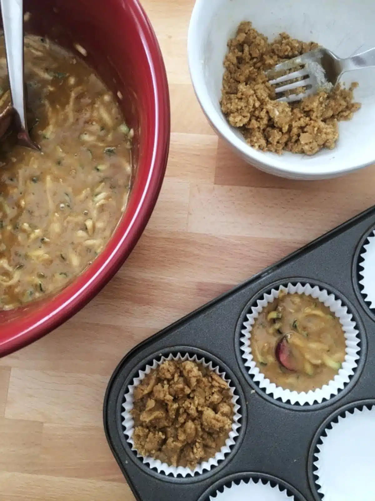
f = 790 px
Give me the range from the camera to the fork tine seen at (x=290, y=76). In inches, please. A rough figure will do.
17 inches

Can you estimate how wide the liner filled with crumb topping seen at (x=181, y=415) actually is? In inches, please. A rough figure will do.
3 inches

How wide must the gripper open to fit around the brown crumb topping seen at (x=270, y=112)? In inches, please. A rough figure will do.
3 inches

I'm about to grab the white paper cupcake liner seen at (x=158, y=462). How wide is it? In inches, please. A rough figure will do.
3 inches

